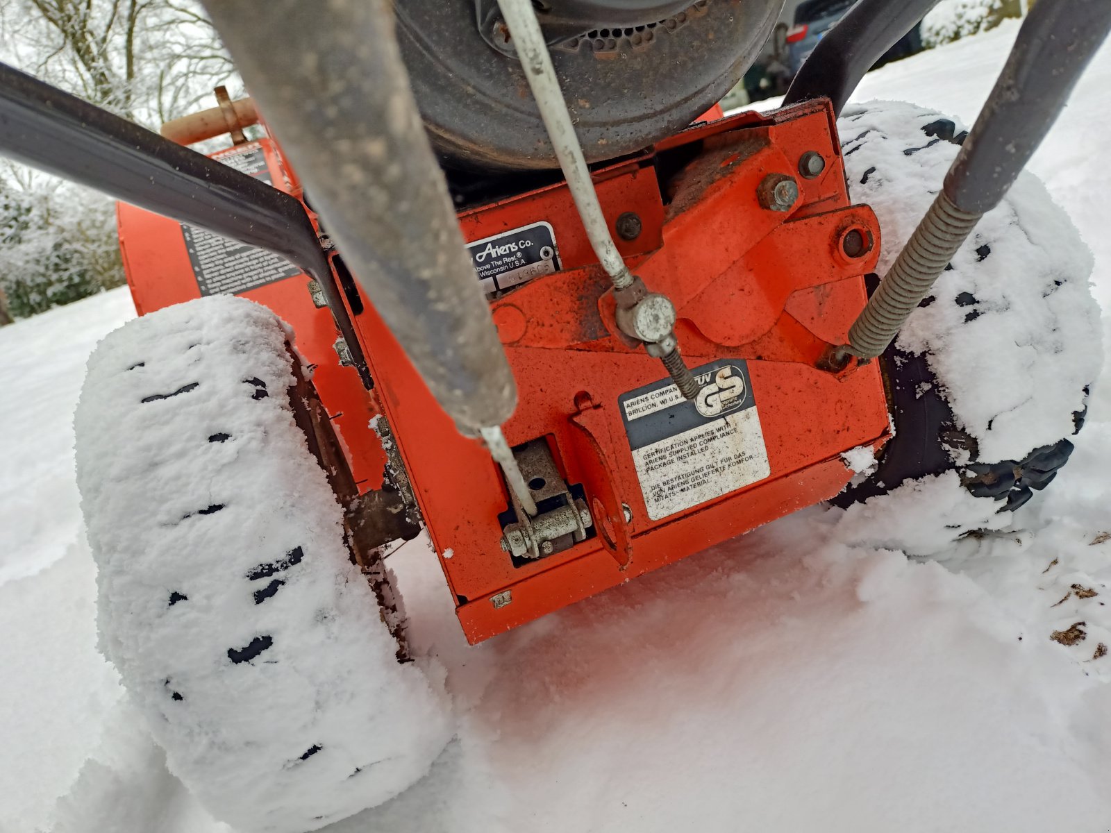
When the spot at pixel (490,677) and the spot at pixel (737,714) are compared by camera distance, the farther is the spot at pixel (490,677).
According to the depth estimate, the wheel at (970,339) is 0.723 meters from the camera.
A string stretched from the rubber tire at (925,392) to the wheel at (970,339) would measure 0.055 meters.
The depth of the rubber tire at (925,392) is 0.750 meters.
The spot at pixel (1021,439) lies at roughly 0.730 meters from the camera.
